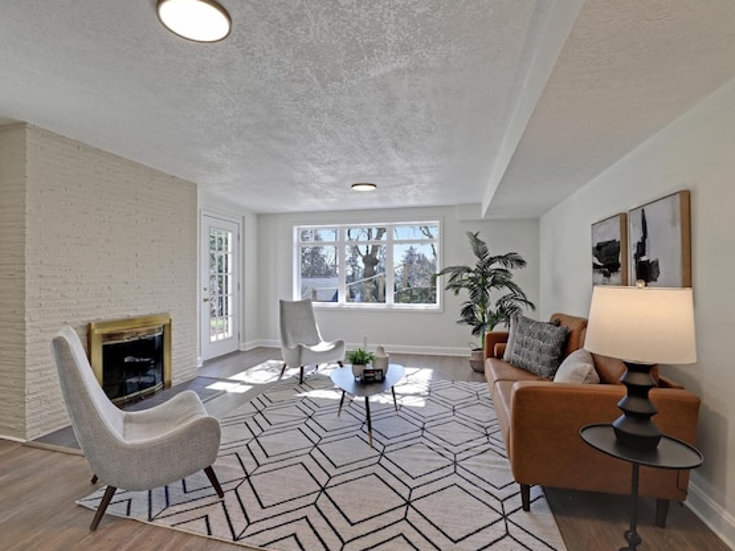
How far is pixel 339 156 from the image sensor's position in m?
3.63

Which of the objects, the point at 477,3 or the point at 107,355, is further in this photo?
the point at 107,355

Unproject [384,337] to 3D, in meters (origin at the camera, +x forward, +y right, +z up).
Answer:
(6.45, 0.29, -1.05)

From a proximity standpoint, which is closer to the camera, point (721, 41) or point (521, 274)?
point (721, 41)

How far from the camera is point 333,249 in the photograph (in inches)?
268

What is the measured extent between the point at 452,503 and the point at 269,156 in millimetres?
3203

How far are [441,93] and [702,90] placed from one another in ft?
4.33

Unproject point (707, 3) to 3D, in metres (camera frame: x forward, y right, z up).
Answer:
(1.31, 1.15, 0.92)

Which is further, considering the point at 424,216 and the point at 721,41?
the point at 424,216

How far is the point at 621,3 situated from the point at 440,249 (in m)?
4.99

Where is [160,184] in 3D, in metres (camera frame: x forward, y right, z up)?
(4.29, -2.39, 1.05)

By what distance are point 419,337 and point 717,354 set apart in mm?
4454

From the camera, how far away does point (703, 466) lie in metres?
2.10

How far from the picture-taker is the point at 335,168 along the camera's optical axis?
4.03 metres

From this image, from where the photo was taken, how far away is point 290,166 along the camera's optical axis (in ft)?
12.9

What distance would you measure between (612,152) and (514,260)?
8.21ft

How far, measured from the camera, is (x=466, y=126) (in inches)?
117

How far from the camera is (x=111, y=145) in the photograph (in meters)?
3.39

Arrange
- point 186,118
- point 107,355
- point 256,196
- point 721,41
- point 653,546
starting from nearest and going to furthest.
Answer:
1. point 721,41
2. point 653,546
3. point 186,118
4. point 107,355
5. point 256,196

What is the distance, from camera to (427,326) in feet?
20.7

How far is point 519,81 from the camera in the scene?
7.48 ft

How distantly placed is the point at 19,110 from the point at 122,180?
3.76 ft

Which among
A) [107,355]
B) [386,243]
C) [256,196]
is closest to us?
[107,355]
